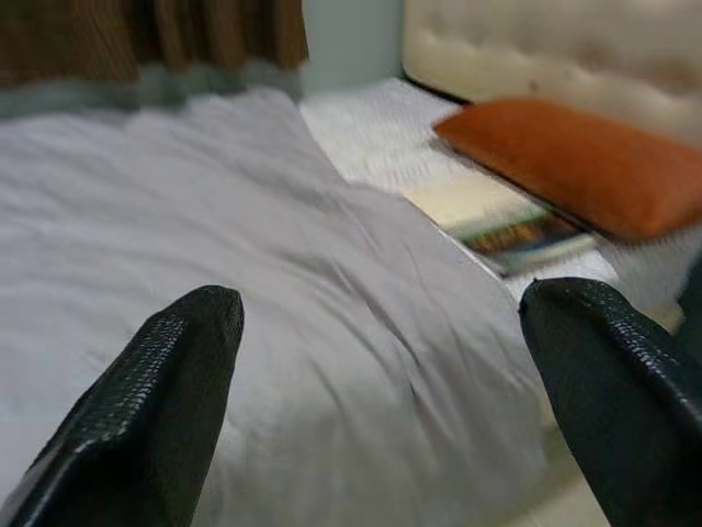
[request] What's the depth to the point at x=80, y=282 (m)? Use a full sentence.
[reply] The image puts the point at x=80, y=282 at a depth of 0.564 metres.
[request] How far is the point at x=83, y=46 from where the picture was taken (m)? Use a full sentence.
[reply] From the viewpoint of this photo, the point at x=83, y=46 is 0.885 metres away.
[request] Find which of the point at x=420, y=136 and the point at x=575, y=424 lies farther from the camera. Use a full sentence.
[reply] Of the point at x=420, y=136 and the point at x=575, y=424, the more distant from the viewpoint is the point at x=420, y=136.
